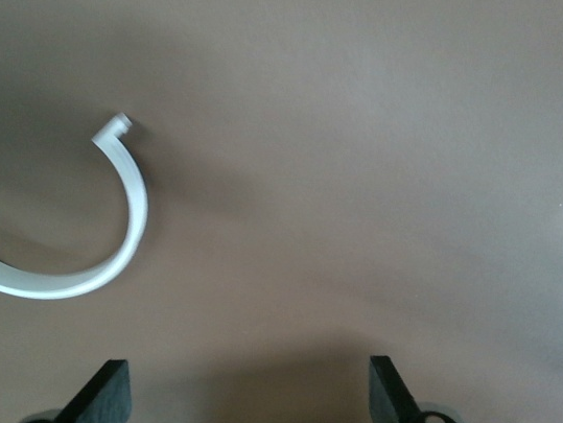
Prompt: Which is the far one, the point at (134, 230) or the point at (389, 310)?
Response: The point at (389, 310)

Prompt: how far apart the point at (366, 155) and the point at (245, 277)
Response: 156 millimetres

Prompt: distance from the point at (562, 59) to the point at (134, 230)?
Response: 389 millimetres

Prompt: From this vantage point, how far off is the point at (327, 248)?
Response: 382 millimetres

Prompt: What's the distance from my viewpoint to the point at (245, 277)?
Response: 381 millimetres

Prompt: How far from the camera would you say the point at (212, 376) is?
Response: 419 millimetres

